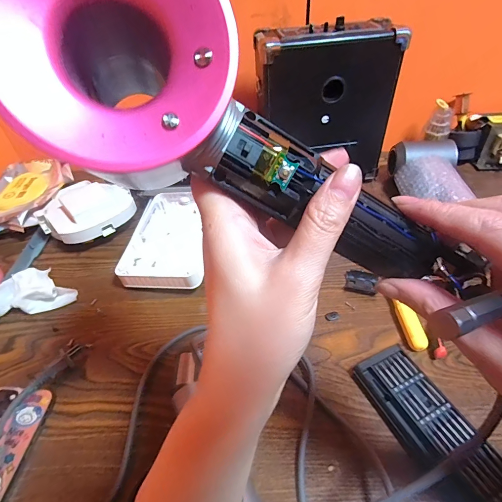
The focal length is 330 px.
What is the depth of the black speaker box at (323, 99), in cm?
55.1
